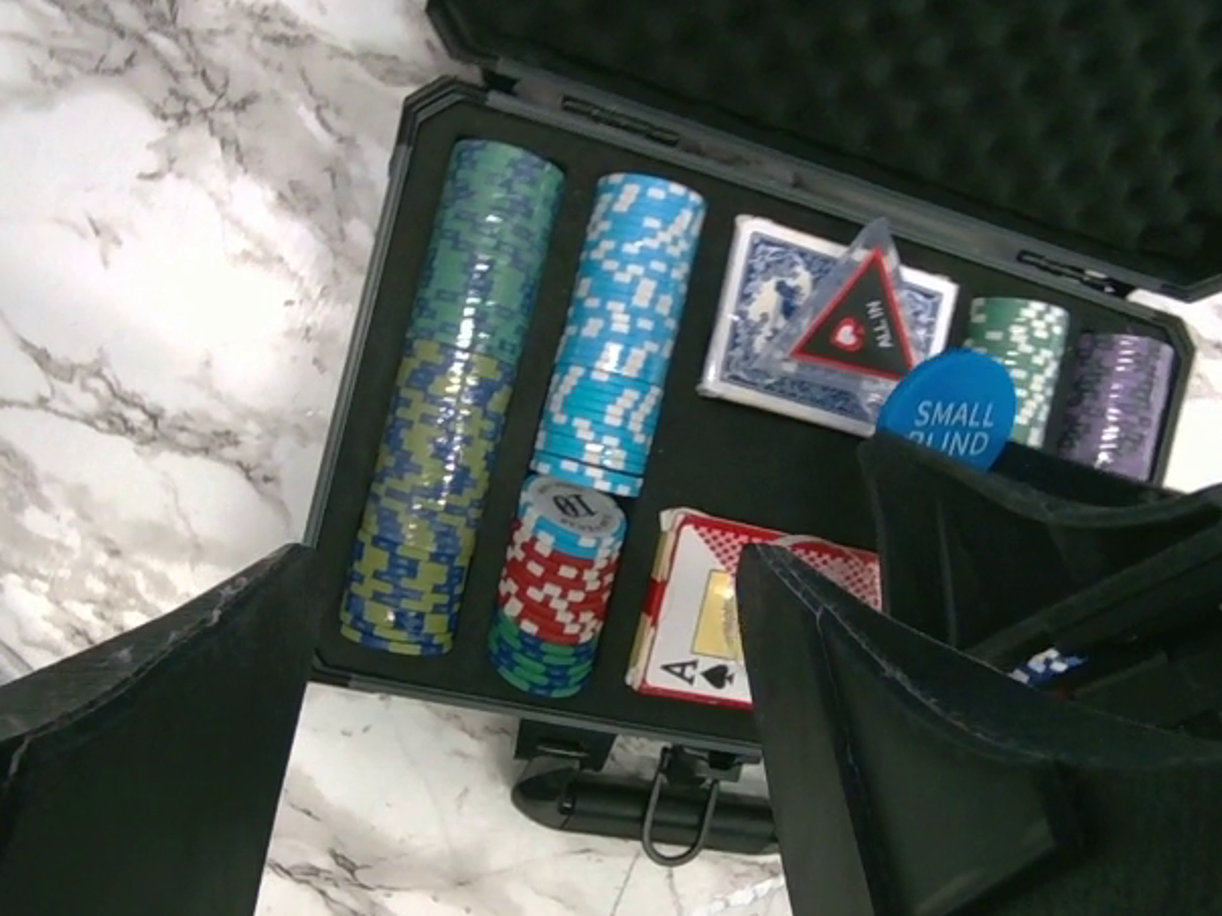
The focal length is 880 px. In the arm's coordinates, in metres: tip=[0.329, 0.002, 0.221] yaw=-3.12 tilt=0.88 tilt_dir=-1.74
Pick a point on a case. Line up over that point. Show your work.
Case: pixel (1089, 116)
Going straight down, the gripper lands at: (451, 503)
Gap right in the image ≈ 0.238 m
Gap up in the image ≈ 0.143 m
Image right, in the arm's axes = (cos(yaw), sin(yaw)) = (cos(-3.12), sin(-3.12)) = (-1.000, -0.022)
Image up, in the arm's axes = (-sin(yaw), cos(yaw)) = (0.022, -1.000)
Move = gap right × image right + gap up × image up = 0.238 × (-1.000, -0.022) + 0.143 × (0.022, -1.000) = (-0.235, -0.148) m
Target = tip + move = (0.329, 0.002) + (-0.235, -0.148) = (0.094, -0.146) m
Length of the move = √((-0.235)² + (-0.148)²) = 0.278 m
Lined up before moving (within 0.02 m)? 0.278 ≥ 0.02, so no
